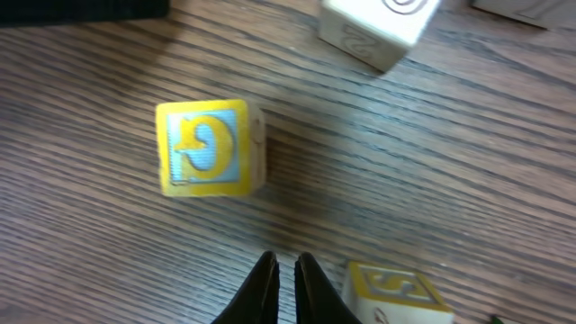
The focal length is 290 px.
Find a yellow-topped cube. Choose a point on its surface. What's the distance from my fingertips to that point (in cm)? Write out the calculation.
Where the fingertips would meet: pixel (284, 267), depth ≈ 9.5 cm
Yellow-topped cube: pixel (211, 131), depth ≈ 9.0 cm
Ahead = object depth - fingertip depth = 9.0 - 9.5 = -0.5 cm
Right of the fingertips ≈ -2.3 cm
Down from the fingertips ≈ -4.4 cm
Total distance = sqrt(ahead^2 + right^2 + down^2) = sqrt((-0.5)^2 + (-2.3)^2 + (-4.4)^2) = 5.0 cm
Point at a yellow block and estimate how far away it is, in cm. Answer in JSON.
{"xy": [391, 296], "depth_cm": 9.3}
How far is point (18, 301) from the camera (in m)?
0.133
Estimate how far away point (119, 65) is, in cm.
12.3
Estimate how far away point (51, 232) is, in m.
0.130
